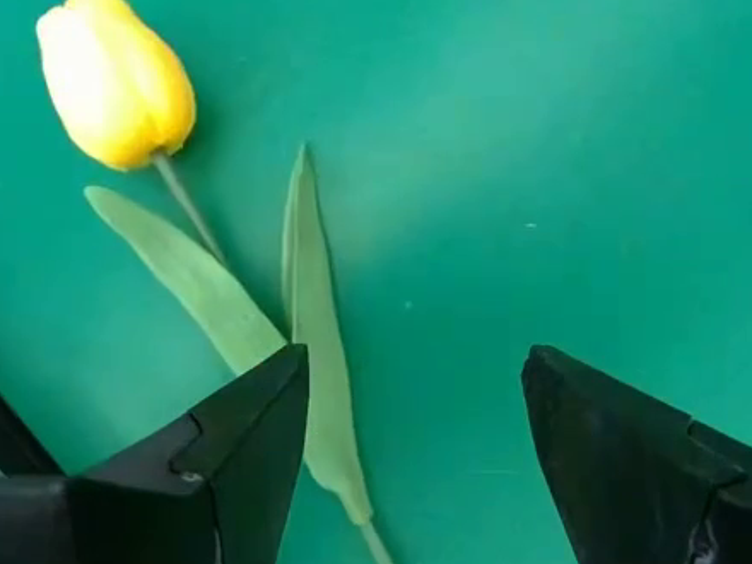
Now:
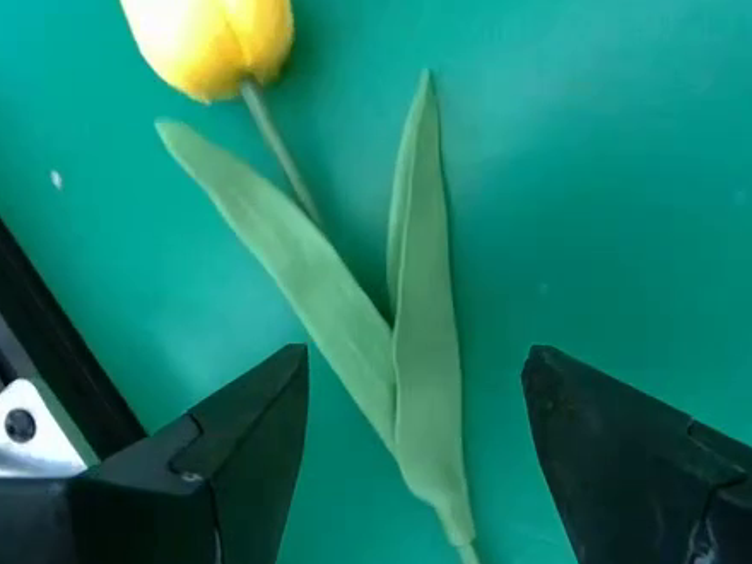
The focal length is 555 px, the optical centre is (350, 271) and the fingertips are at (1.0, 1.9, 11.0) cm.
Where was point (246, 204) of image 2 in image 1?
[166, 252]
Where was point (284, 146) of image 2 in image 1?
[192, 204]
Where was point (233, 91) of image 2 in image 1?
[147, 161]
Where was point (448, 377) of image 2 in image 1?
[339, 385]
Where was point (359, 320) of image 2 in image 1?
[265, 343]
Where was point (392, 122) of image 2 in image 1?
[278, 183]
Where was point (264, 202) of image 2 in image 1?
[180, 250]
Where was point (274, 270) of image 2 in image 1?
[191, 306]
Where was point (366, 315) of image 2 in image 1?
[271, 338]
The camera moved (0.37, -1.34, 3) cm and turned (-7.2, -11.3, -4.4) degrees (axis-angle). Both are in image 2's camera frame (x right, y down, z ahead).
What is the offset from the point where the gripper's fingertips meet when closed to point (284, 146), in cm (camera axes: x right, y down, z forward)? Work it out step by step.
Match in image 1: (192, 204)
Lens distortion: small
Corrected for the turn = (192, 204) rotated by (7.2, 11.3, 4.4) degrees = (311, 127)
Parallax in x = 311 - 284 = 27 px
Pixels from centre = 311 - 350 = -39 px
Depth = (focal length * move right - pixels from centre * move ahead) / parallax = (555 * 0.37 - (-39) * 3) / 27 = (205.35 - (-117)) / 27 = 322.35 / 27 = 11.9 cm
Right of the camera = (x - centre x) * depth / focal length = (284 - 350) * 11.9 / 555 = -1.4 cm
Down from the camera = (y - centre y) * depth / focal length = (146 - 271) * 11.9 / 555 = -2.7 cm
From the fingertips = (right, down, depth) - fingertips = (-1.4, -2.7, 11.9) - (1.0, 1.9, 11.0) = (-2.4, -4.6, 0.9) cm
If I closed now, would that point be between the fingertips? no
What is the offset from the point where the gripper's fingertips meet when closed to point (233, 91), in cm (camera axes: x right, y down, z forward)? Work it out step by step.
Match in image 1: (147, 161)
Lens distortion: small
Corrected for the turn = (147, 161) rotated by (7.2, 11.3, 4.4) degrees = (271, 82)
Parallax in x = 271 - 233 = 38 px
Pixels from centre = 271 - 350 = -79 px
Depth = (focal length * move right - pixels from centre * move ahead) / parallax = (555 * 0.37 - (-79) * 3) / 38 = (205.35 - (-237)) / 38 = 442.35 / 38 = 11.6 cm
Right of the camera = (x - centre x) * depth / focal length = (233 - 350) * 11.6 / 555 = -2.4 cm
Down from the camera = (y - centre y) * depth / focal length = (91 - 271) * 11.6 / 555 = -3.8 cm
From the fingertips = (right, down, depth) - fingertips = (-2.4, -3.8, 11.6) - (1.0, 1.9, 11.0) = (-3.4, -5.7, 0.6) cm
If I closed now, would that point be between the fingertips? no
